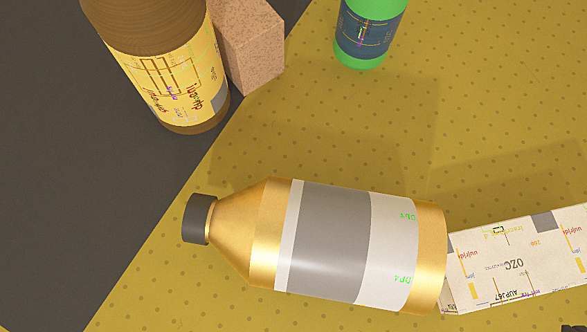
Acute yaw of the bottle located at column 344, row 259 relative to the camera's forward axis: 84°
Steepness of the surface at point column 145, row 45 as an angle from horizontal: 90°
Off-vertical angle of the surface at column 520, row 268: 90°
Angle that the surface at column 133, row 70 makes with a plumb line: 0°
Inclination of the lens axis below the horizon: 71°
